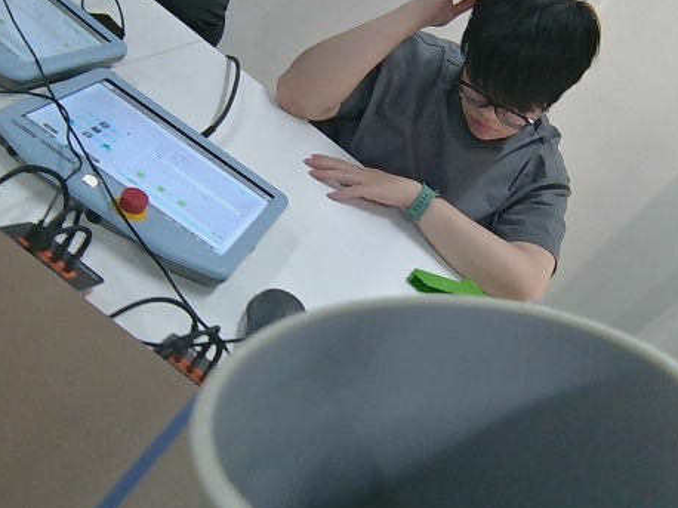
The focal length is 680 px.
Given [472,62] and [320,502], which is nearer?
[320,502]

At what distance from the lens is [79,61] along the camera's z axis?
0.874m

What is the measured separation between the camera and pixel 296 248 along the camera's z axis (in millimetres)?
906

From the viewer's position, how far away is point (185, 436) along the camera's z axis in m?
0.499

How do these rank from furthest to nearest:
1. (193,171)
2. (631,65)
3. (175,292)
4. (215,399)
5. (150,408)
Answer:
(631,65), (193,171), (175,292), (150,408), (215,399)

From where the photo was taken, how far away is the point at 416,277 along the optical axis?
39.15 inches

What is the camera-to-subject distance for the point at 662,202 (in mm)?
2240

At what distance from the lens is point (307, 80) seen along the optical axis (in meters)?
1.132

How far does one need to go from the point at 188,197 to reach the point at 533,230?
59.2cm

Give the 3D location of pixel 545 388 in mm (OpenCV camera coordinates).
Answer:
(42, 28, 139)

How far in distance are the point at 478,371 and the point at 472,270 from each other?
0.938 meters

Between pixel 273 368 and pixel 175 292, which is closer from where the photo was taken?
pixel 273 368

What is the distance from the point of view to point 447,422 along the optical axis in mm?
147

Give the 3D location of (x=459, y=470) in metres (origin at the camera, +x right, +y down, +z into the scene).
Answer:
(0.026, 0.047, 0.150)

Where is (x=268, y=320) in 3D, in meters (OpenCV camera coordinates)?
(-0.074, 0.071, 0.736)

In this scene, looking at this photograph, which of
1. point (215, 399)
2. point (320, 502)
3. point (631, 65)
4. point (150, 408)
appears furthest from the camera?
point (631, 65)

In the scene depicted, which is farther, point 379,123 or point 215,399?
point 379,123

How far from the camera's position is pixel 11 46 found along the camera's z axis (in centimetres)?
82.4

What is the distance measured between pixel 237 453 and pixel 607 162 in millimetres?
2331

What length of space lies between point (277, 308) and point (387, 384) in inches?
24.15

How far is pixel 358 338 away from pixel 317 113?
1.053 meters

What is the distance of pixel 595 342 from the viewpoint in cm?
13.1

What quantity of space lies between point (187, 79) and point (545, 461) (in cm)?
99.9
